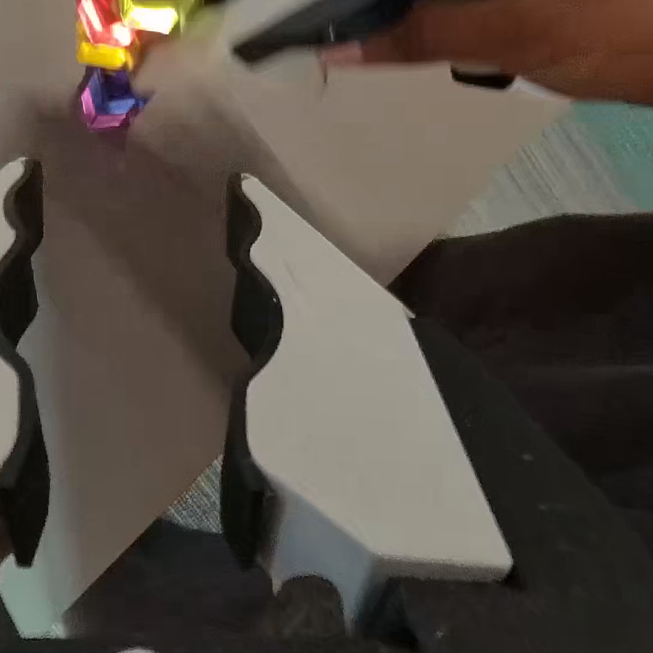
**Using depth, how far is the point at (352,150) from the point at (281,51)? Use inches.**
7.1 in

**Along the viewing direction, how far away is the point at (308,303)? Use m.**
0.099 m

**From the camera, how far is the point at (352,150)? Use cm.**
39.7 cm

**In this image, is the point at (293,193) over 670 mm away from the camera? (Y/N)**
N

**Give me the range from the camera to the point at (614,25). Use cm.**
22.9 cm

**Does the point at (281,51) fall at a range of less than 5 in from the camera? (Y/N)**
N

